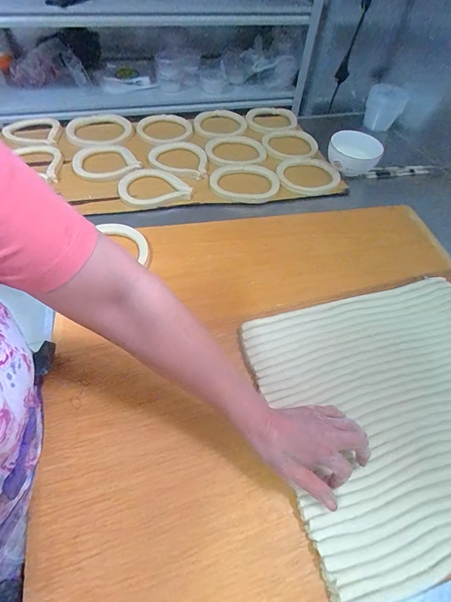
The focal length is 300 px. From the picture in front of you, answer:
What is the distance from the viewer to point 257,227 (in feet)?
2.290

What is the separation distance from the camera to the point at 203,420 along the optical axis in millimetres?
436

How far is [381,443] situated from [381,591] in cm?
15.6

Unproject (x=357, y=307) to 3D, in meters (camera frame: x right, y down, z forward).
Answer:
(0.240, 0.012, 0.554)

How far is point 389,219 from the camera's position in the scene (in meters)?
0.733

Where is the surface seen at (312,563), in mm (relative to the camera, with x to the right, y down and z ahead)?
(101, 305, 354)

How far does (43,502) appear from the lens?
37.3 cm

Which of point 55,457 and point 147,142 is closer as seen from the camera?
point 55,457

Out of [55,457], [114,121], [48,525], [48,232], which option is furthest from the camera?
[114,121]

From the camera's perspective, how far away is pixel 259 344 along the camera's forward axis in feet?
1.612

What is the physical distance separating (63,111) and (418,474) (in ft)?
6.502

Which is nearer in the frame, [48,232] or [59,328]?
[48,232]

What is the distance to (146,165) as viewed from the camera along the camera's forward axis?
814 millimetres

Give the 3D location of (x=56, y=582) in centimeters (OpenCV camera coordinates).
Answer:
(-18.5, 30.7, 33.3)

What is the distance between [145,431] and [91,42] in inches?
72.60

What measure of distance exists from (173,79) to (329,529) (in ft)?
6.115

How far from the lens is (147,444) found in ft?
1.365

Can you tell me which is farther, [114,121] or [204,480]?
[114,121]

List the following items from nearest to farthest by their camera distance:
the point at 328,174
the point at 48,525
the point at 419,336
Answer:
the point at 48,525 → the point at 419,336 → the point at 328,174

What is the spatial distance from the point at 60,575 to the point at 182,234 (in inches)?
22.20

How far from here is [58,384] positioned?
44.9 cm

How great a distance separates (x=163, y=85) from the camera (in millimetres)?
1545

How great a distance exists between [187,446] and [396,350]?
14.55 inches
